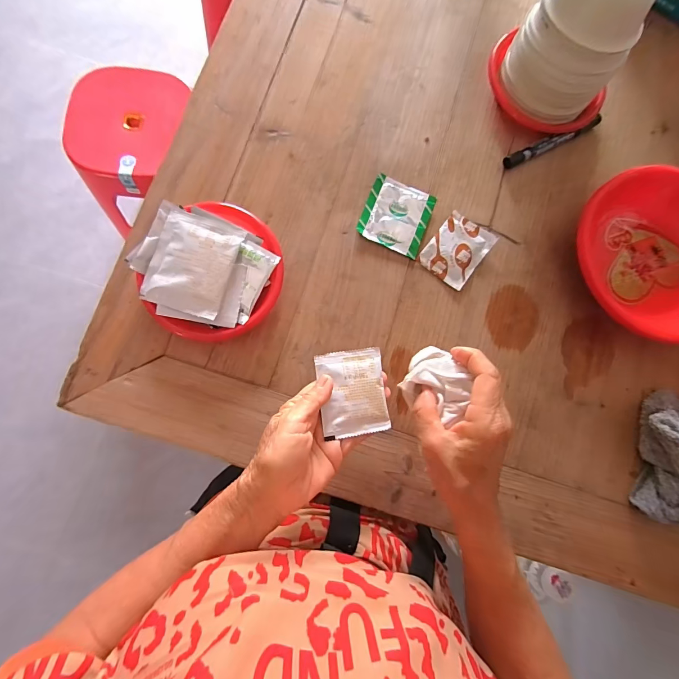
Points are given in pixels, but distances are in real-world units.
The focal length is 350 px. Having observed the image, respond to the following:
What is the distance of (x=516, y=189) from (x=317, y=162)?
0.784 feet

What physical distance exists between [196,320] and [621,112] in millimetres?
577

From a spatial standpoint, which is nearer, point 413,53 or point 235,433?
point 235,433

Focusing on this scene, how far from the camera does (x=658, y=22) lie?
0.481 metres

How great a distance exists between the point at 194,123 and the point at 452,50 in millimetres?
334

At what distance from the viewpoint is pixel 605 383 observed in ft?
1.291

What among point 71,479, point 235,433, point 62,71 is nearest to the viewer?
point 235,433

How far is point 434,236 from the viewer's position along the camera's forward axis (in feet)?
1.322

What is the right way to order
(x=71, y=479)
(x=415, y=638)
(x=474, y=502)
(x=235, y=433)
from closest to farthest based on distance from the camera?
(x=415, y=638) → (x=474, y=502) → (x=235, y=433) → (x=71, y=479)

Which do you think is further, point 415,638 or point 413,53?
point 413,53

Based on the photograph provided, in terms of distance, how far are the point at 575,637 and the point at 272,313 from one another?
1.013 m

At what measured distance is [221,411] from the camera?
0.368 meters

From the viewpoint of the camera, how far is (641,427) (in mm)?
385

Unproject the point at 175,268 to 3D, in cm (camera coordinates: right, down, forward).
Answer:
(-16.4, -7.1, 35.4)

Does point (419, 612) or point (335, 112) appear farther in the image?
point (335, 112)

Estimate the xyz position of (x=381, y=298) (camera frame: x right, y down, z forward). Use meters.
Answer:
(0.046, -0.045, 0.394)

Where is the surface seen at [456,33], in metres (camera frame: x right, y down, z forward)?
(0.150, -0.391, 0.453)

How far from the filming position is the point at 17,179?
3.925ft

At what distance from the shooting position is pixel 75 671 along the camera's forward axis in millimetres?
221

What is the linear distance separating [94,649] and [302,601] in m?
0.146

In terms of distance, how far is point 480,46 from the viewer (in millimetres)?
452

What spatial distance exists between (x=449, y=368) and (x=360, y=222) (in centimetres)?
20.1

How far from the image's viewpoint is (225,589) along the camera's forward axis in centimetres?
23.8
